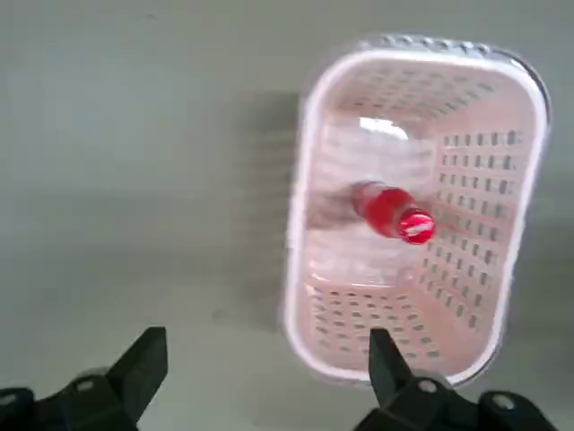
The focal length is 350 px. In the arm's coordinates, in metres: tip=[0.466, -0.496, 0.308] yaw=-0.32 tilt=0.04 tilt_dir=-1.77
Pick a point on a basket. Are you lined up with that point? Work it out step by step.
Basket: at (298, 261)
Where the gripper would land: (285, 218)
Error right in the picture ≈ 0.015 m
Error up in the picture ≈ -0.011 m
Picture right, in the arm's axes = (cos(yaw), sin(yaw)) = (cos(-0.32), sin(-0.32)) = (0.949, -0.315)
Picture up, in the arm's axes = (-sin(yaw), cos(yaw)) = (0.315, 0.949)
Move = error right × picture right + error up × picture up = 0.015 × (0.949, -0.315) + (-0.011) × (0.315, 0.949) = (0.011, -0.015) m
Goal = tip + move = (0.466, -0.496) + (0.011, -0.015) = (0.477, -0.511) m
Distance to move = √(0.011² + (-0.015)²) = 0.019 m
Lined up (within 0.02 m)? 0.019 < 0.02, so yes
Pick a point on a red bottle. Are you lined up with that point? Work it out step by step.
Red bottle: at (392, 211)
Where the gripper would land: (285, 218)
Error right in the picture ≈ 0.097 m
Error up in the picture ≈ 0.031 m
Picture right, in the arm's axes = (cos(yaw), sin(yaw)) = (cos(-0.32), sin(-0.32)) = (0.949, -0.315)
Picture up, in the arm's axes = (-sin(yaw), cos(yaw)) = (0.315, 0.949)
Move = error right × picture right + error up × picture up = 0.097 × (0.949, -0.315) + 0.031 × (0.315, 0.949) = (0.102, -0.001) m
Goal = tip + move = (0.466, -0.496) + (0.102, -0.001) = (0.568, -0.497) m
Distance to move = √(0.102² + (-0.001)²) = 0.102 m
Lined up (within 0.02 m)? 0.102 ≥ 0.02, so no
